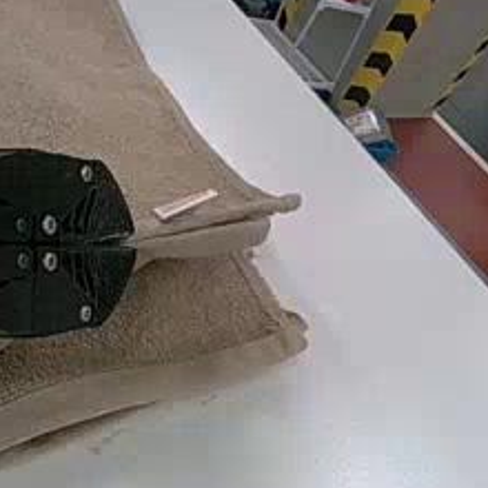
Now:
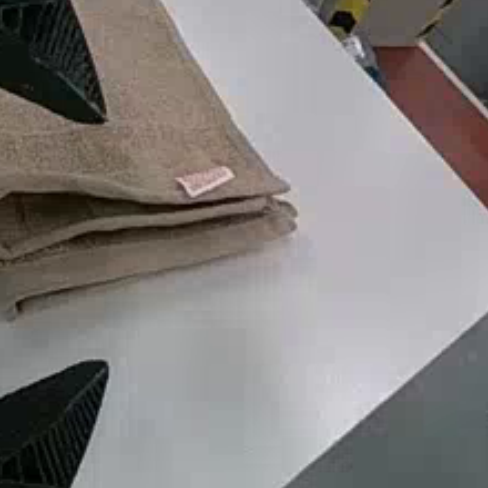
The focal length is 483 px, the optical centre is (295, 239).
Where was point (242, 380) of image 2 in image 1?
out of view
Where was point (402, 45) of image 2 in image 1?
[417, 116]
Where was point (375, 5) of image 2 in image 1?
[389, 81]
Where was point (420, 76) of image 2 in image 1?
[433, 146]
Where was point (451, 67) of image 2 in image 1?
[464, 137]
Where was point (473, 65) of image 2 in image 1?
[485, 135]
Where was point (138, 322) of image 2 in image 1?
out of view
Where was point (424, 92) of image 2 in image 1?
[438, 162]
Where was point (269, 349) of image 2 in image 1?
out of view
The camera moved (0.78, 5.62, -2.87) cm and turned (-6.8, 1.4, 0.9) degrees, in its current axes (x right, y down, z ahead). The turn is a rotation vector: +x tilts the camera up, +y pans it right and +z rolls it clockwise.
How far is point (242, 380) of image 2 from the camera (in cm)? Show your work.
Same point in image 1: out of view, so can't triangulate
Depth by eye ≈ 23.2 cm
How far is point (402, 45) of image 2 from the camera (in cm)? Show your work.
Same point in image 1: (417, 116)
Lens distortion: small
Corrected for the turn = (417, 116) rotated by (6.8, -1.4, -0.9) degrees = (407, 52)
Disparity in y = 52 - 45 = 7 px, too small to triangulate
Depth by eye ≈ 278.9 cm
